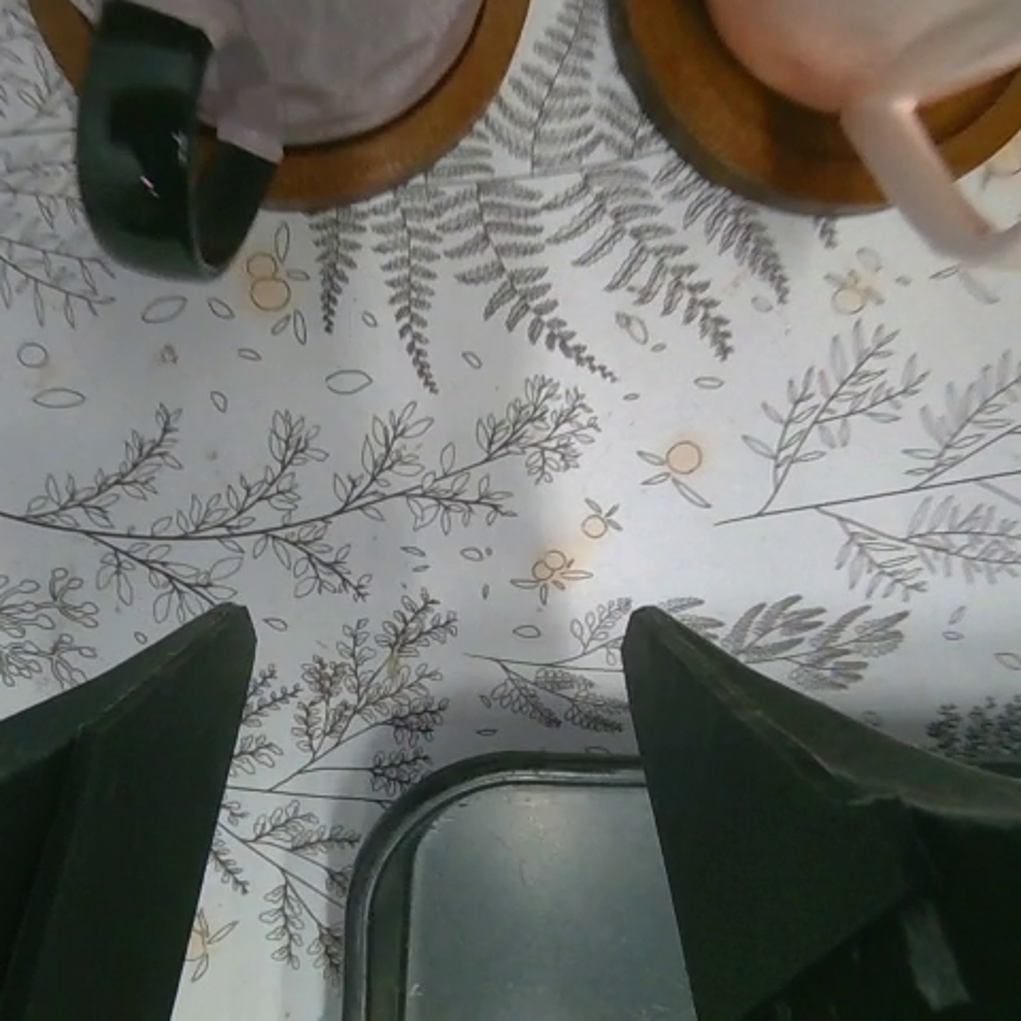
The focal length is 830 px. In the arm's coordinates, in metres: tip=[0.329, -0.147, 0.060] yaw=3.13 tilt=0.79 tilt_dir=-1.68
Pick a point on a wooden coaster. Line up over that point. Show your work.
Wooden coaster: pixel (354, 169)
Where the gripper would land: (417, 580)
Error right in the picture ≈ -0.014 m
Error up in the picture ≈ 0.093 m
Picture right, in the arm's axes = (cos(yaw), sin(yaw)) = (cos(3.13), sin(3.13)) = (-1.000, 0.012)
Picture up, in the arm's axes = (-sin(yaw), cos(yaw)) = (-0.012, -1.000)
Move = error right × picture right + error up × picture up = -0.014 × (-1.000, 0.012) + 0.093 × (-0.012, -1.000) = (0.013, -0.093) m
New position = tip + move = (0.329, -0.147) + (0.013, -0.093) = (0.342, -0.240) m
Distance to move = √(0.013² + (-0.093)²) = 0.094 m
Lined up to begin with (within 0.02 m)? 0.094 ≥ 0.02, so no
